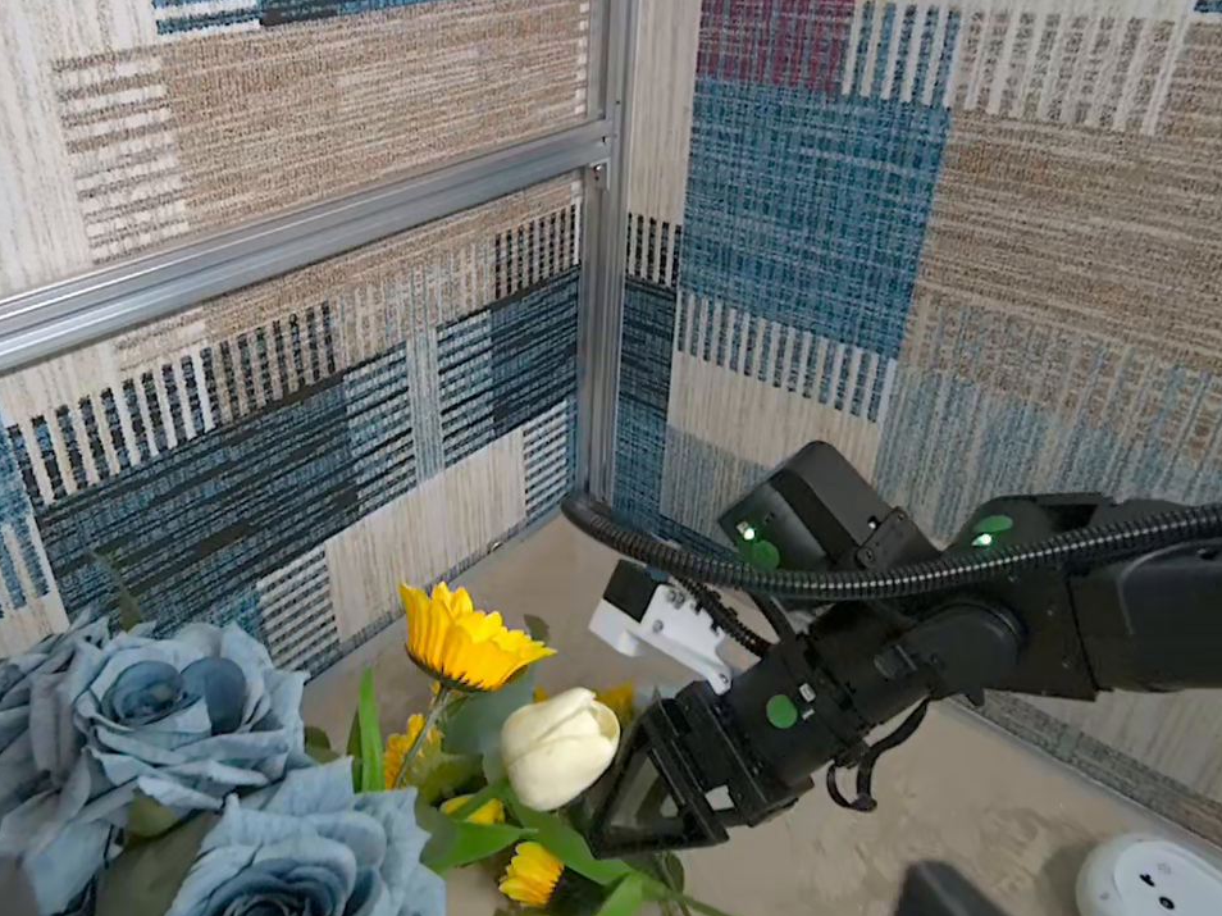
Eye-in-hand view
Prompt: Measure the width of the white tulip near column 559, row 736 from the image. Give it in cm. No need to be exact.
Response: Approximately 4 centimetres

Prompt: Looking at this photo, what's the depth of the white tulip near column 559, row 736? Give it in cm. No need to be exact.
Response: Approximately 31 centimetres

